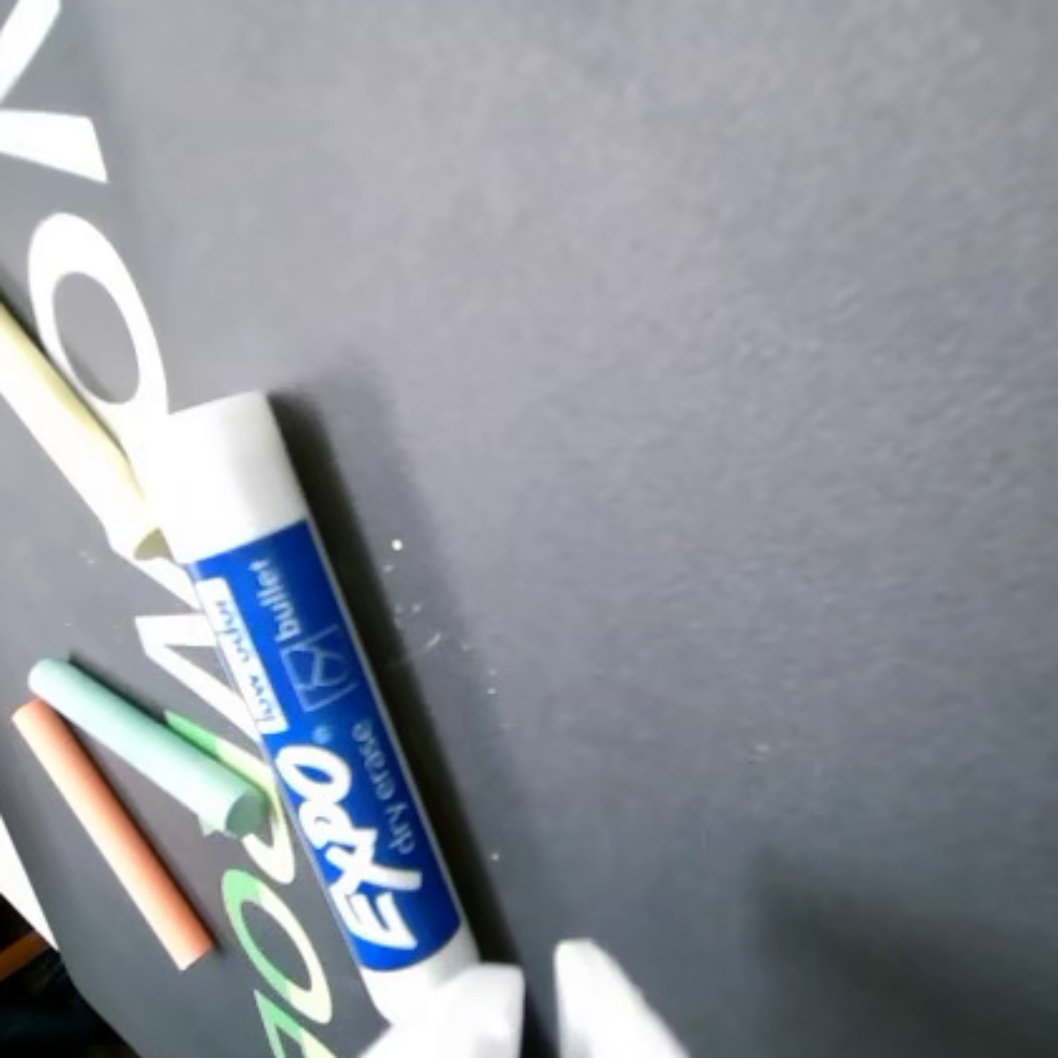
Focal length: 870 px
I'm curious how wide the marker is. Answer in cm. 1.6 cm.
How far into the scene is the marker, counting from the camera (cm)? 11.4 cm.
Longest visible extent of the marker (cm)? 8.3 cm.
